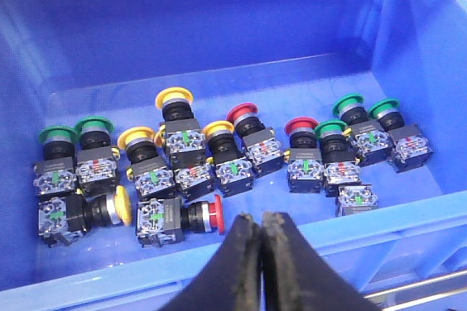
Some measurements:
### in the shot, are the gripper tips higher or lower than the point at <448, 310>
Higher

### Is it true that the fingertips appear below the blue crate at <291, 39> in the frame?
Yes

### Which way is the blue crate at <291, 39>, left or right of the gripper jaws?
Right

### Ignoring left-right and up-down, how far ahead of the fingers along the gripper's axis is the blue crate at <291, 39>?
Around 425mm

